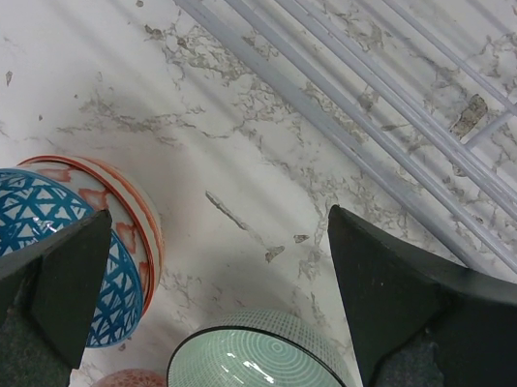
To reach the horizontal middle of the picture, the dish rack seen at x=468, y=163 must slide left.
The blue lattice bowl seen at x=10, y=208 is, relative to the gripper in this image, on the left.
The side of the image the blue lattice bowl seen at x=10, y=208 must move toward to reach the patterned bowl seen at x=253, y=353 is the right.
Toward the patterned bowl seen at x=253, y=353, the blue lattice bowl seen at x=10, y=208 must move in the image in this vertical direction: down.
